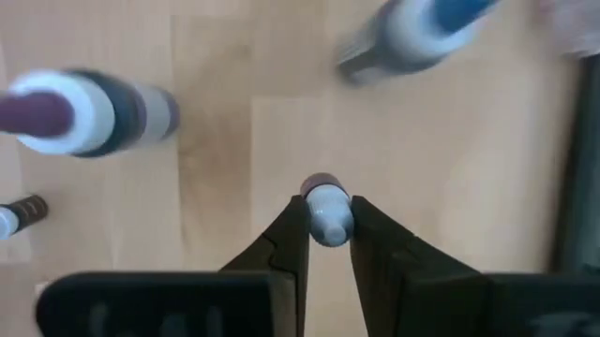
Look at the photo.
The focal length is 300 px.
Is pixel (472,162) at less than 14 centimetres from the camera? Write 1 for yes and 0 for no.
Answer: 0
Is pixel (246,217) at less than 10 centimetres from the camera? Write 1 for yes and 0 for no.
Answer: 0
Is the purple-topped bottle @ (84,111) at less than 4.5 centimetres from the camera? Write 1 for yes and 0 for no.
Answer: 0
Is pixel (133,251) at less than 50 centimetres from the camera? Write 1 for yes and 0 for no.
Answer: 1
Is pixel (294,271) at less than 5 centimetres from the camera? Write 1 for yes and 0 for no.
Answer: 0
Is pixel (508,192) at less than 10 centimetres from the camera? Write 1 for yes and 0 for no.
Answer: 0
